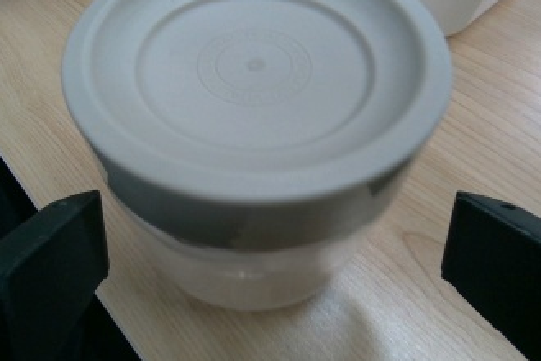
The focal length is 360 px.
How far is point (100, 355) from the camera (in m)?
0.12
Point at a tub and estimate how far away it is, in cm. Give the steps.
Location: (256, 141)
Opposite edges: (94, 148), (420, 148)
Size in the image = 420 - 94 = 326 px
Real size: about 5.6 cm
Depth = focal length * real size / size in the image = 360 * 5.6 / 326 = 6.2 cm
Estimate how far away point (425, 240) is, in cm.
14.2
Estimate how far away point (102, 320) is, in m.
0.13
